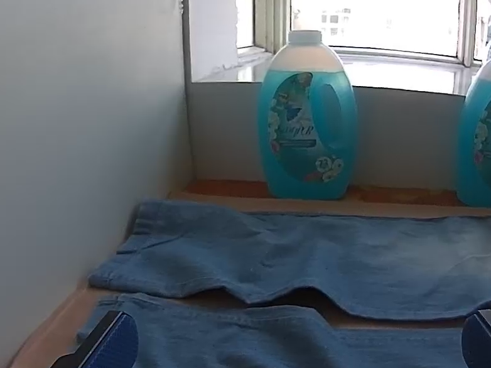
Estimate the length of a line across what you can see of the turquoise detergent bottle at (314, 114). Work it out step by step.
Real size ~ 15.9 cm
Edges: (258, 114), (356, 114)
Size in the image = 356 - 258 = 98 px
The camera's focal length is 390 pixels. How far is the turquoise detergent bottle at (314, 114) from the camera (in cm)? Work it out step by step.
Distance = focal length * real size / size in the image = 390 * 15.9 / 98 = 63.3 cm
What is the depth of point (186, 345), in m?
0.321
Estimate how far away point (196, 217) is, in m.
0.527
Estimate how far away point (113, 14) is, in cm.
42.6
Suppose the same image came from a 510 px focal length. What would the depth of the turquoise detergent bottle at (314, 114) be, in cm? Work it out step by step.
Distance = focal length * real size / size in the image = 510 * 15.9 / 98 = 82.7 cm
